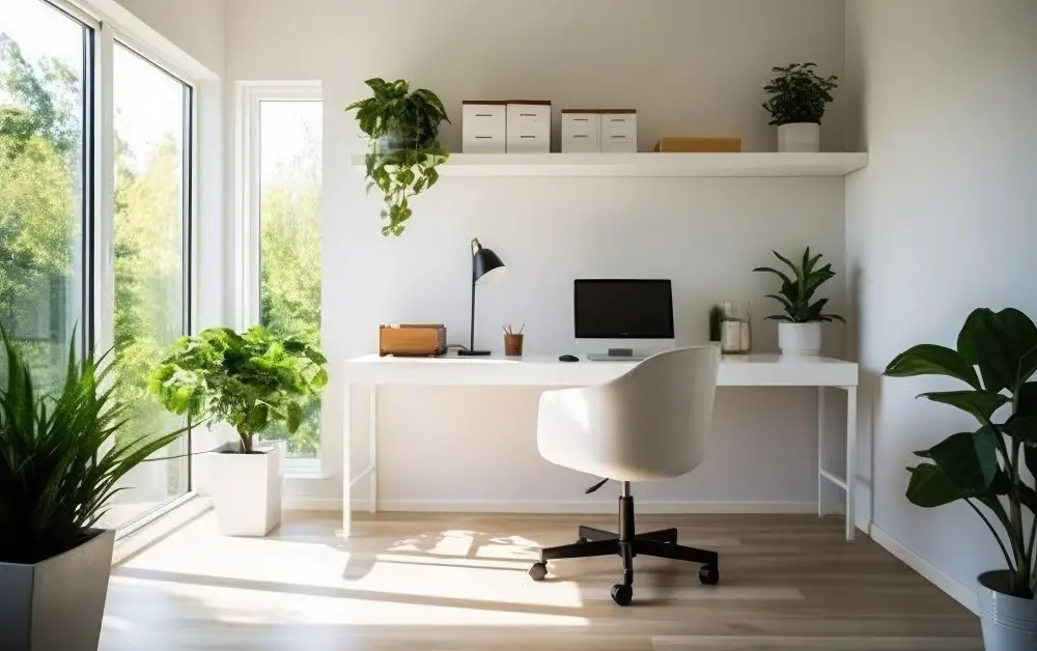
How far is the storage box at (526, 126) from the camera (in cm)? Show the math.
Edge pixels: (528, 100), (528, 153)
Physical span ≈ 23.6 cm
Span in pixels = 153 − 100 = 53 px
Focal length ≈ 790 px
Depth = focal length × physical span ÷ span in pixels = 790 × 23.6 ÷ 53 = 351.8 cm
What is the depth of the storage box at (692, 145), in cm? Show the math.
Edge pixels: (655, 145), (741, 145)
Physical span ≈ 38.2 cm
Span in pixels = 741 − 655 = 86 px
Depth = focal length × physical span ÷ span in pixels = 790 × 38.2 ÷ 86 = 350.9 cm
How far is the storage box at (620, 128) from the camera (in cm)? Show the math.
Edge pixels: (618, 109), (618, 152)
Physical span ≈ 19.4 cm
Span in pixels = 152 − 109 = 43 px
Depth = focal length × physical span ÷ span in pixels = 790 × 19.4 ÷ 43 = 356.4 cm
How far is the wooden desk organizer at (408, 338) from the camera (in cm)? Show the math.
Edge pixels: (378, 339), (446, 339)
Physical span ≈ 30.0 cm
Span in pixels = 446 − 378 = 68 px
Depth = focal length × physical span ÷ span in pixels = 790 × 30.0 ÷ 68 = 348.5 cm
